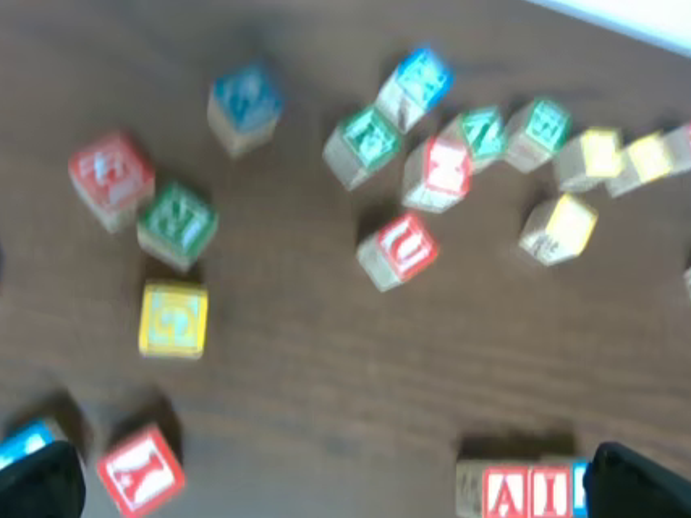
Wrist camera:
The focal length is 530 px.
1. If this image were split down the middle into two tiles, which tile would hold the green-edged block at (177, 224), right or left?
left
2. Picture a shutter sliding down over the image from the top. Which gets covered first: the yellow block at (173, 318) or the blue block at (246, 94)?
the blue block
3. In a left-to-right mirrored copy of this picture, which half holds the yellow block at (173, 318): left or right?
right
4. Which half of the picture (right or left) would you mask so that the yellow block at (173, 318) disappears?
left
